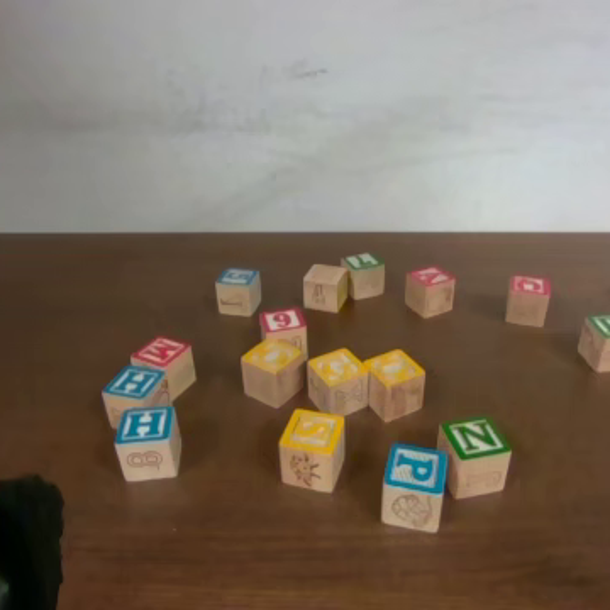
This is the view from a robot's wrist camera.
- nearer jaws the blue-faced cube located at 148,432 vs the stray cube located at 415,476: stray cube
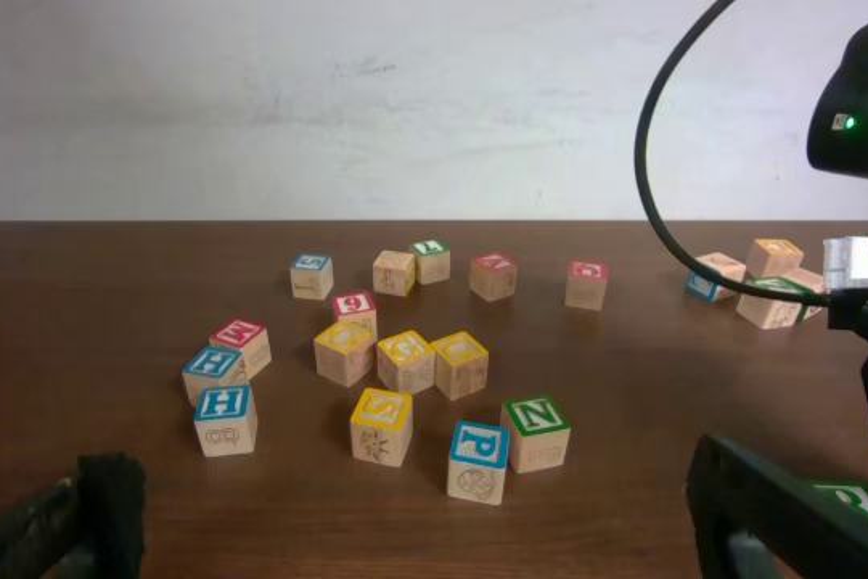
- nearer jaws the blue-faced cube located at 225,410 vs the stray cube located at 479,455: stray cube
